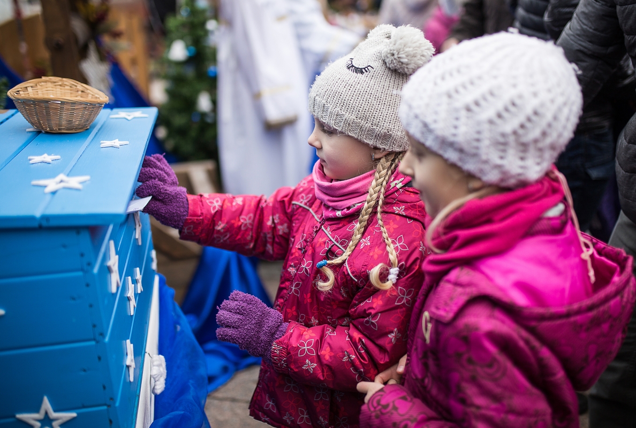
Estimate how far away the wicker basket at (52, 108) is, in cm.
151.2
